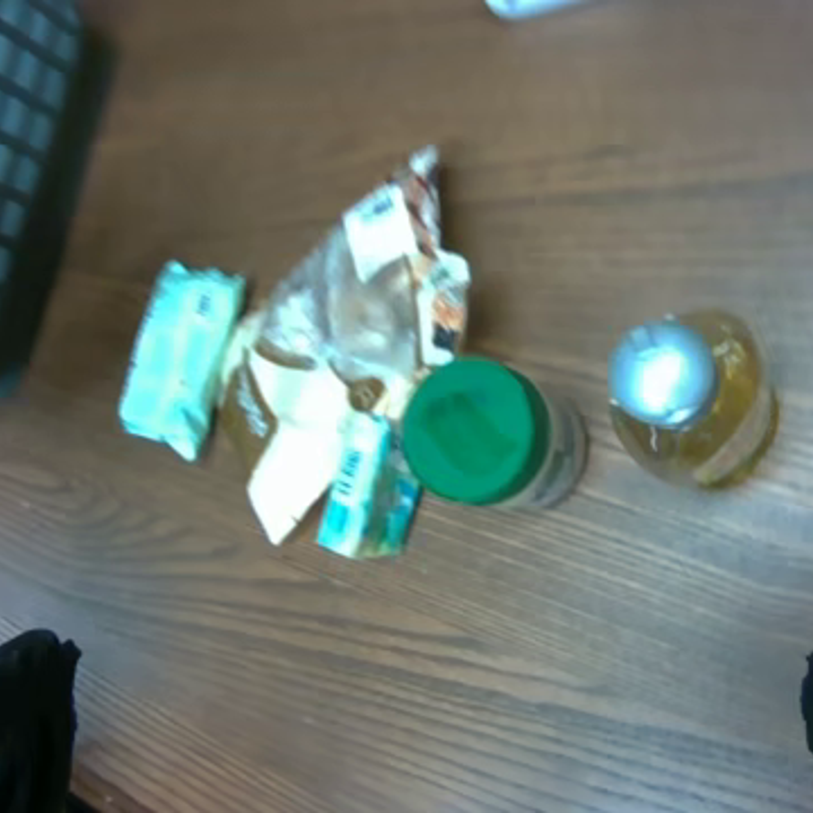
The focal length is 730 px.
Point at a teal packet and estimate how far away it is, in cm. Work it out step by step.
Location: (195, 306)
Edges: (158, 440), (202, 270)
Apparent span = √((202 - 158)² + (440 - 270)²) = 176 px
Physical span ≈ 12.1 cm
Depth = focal length × physical span / apparent span = 730 × 12.1 / 176 = 50.2 cm
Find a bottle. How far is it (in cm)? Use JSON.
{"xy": [696, 409], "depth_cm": 21.3}
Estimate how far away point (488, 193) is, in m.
0.438
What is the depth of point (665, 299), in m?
0.380
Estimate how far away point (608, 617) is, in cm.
36.8
